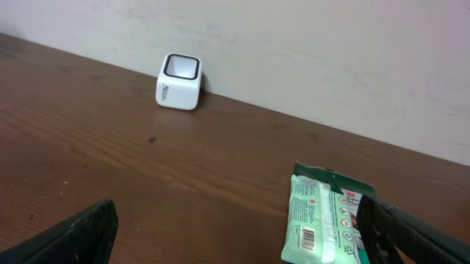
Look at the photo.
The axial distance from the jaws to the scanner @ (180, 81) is 0.416 metres.
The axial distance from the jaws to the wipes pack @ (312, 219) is 0.146 metres.
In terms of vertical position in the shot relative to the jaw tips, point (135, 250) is further down.
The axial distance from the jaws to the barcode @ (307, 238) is 0.120 metres.
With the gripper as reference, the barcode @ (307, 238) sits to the right.
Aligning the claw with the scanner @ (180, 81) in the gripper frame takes 0.111 metres left and 0.040 metres down.
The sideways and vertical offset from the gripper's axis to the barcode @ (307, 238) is 0.083 metres right and 0.149 metres down.
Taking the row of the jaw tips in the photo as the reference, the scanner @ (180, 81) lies above it.
